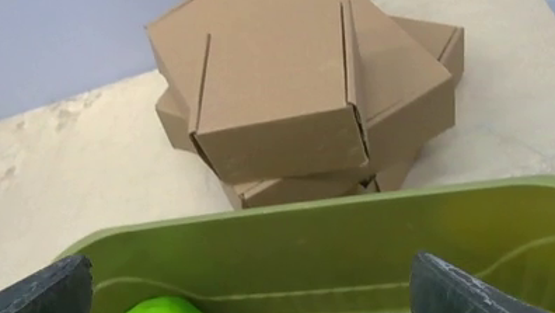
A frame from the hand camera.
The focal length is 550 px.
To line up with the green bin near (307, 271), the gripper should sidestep right.
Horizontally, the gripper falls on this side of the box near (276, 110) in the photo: left
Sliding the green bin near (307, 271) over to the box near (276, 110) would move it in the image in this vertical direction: up.
